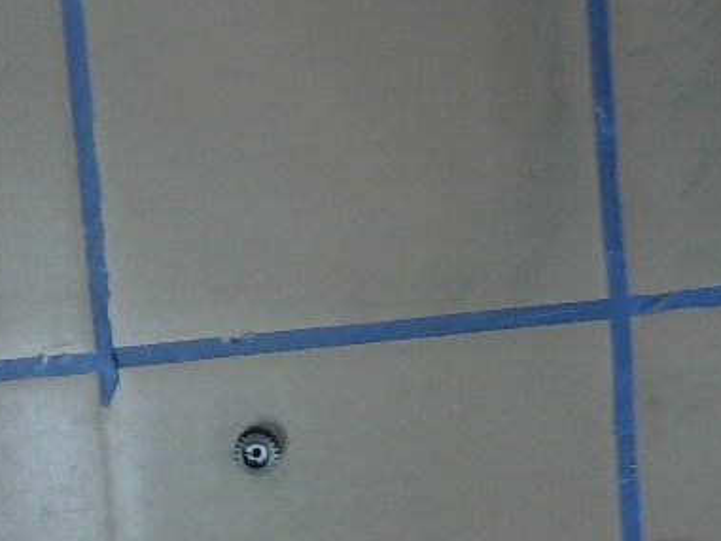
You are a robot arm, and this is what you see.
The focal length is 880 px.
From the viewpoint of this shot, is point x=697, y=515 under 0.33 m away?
no
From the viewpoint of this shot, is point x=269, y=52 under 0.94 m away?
yes
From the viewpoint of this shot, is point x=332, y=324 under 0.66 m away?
yes
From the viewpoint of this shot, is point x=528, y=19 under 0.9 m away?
yes
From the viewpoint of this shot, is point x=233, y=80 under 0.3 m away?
no
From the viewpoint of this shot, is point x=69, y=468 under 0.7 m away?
yes
